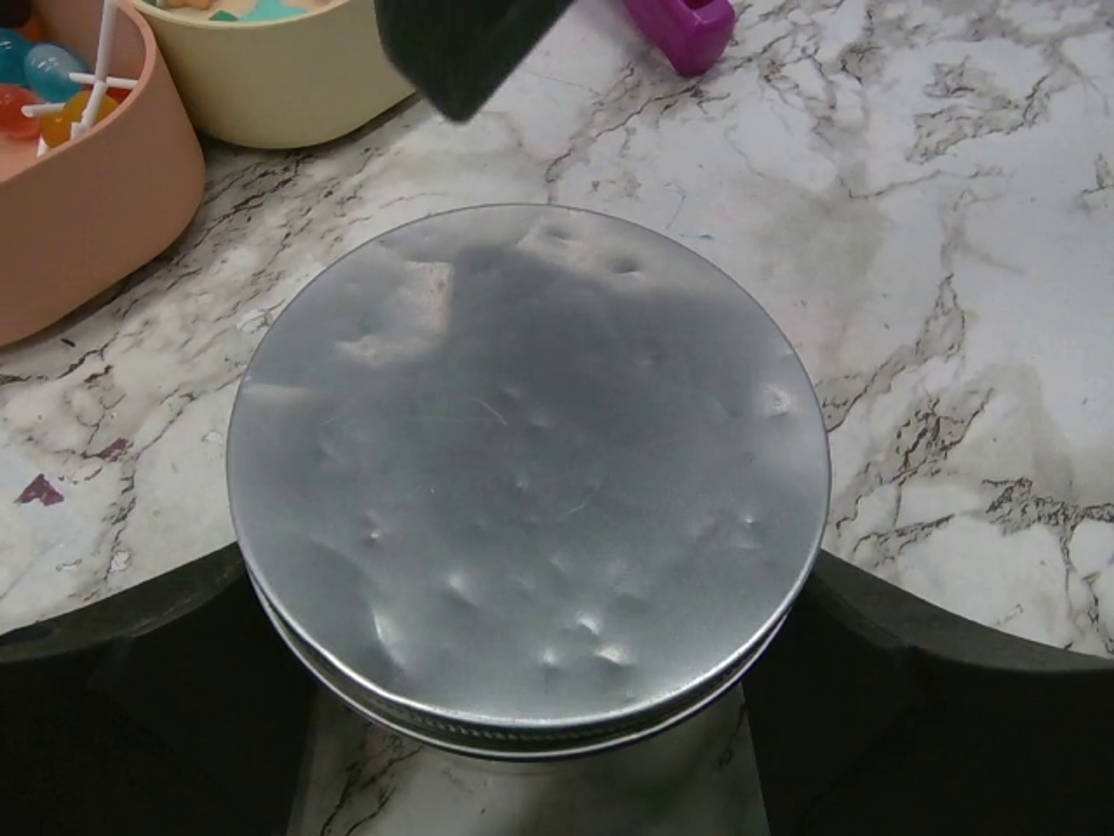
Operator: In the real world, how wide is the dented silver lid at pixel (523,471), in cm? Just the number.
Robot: 7.9
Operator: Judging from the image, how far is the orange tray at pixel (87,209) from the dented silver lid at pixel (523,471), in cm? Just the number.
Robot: 13.5
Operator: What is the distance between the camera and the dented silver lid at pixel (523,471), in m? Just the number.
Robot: 0.090
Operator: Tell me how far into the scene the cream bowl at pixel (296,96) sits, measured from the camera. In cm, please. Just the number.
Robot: 18.9
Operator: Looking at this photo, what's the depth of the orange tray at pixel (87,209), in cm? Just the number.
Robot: 15.5
